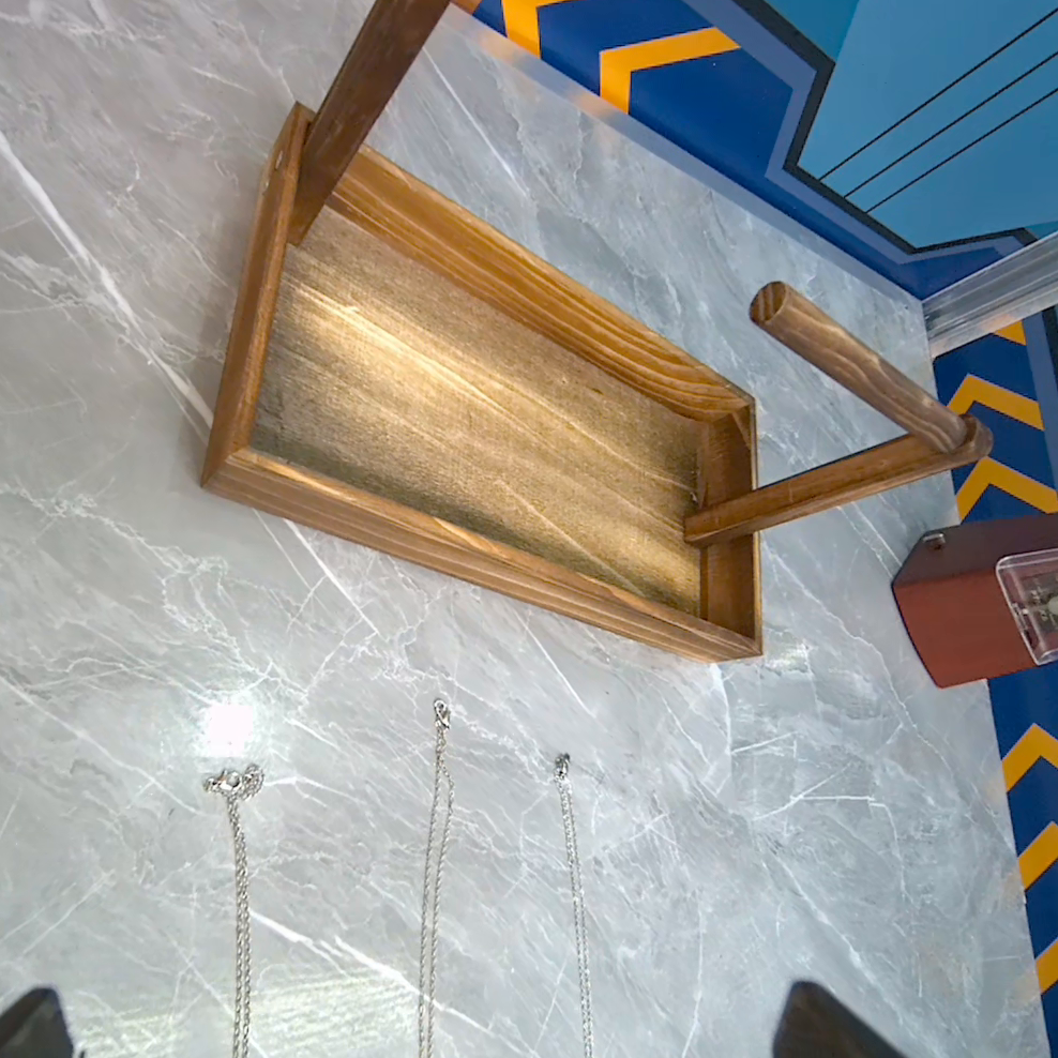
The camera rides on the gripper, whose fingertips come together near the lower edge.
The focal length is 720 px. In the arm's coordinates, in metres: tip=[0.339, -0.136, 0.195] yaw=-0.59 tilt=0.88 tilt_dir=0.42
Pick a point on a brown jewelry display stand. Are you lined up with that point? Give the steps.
Brown jewelry display stand: at (453, 411)
Going straight down, the gripper lands at: (136, 892)
Error right in the image ≈ 0.127 m
Error up in the image ≈ 0.202 m
Image right, in the arm's axes = (cos(yaw), sin(yaw)) = (cos(-0.59), sin(-0.59)) = (0.831, -0.556)
Image up, in the arm's axes = (-sin(yaw), cos(yaw)) = (0.556, 0.831)
Move = error right × image right + error up × image up = 0.127 × (0.831, -0.556) + 0.202 × (0.556, 0.831) = (0.218, 0.097) m
New position = tip + move = (0.339, -0.136) + (0.218, 0.097) = (0.557, -0.039) m
Distance to move = √(0.218² + 0.097²) = 0.239 m
Lined up (within 0.02 m)? 0.239 ≥ 0.02, so no
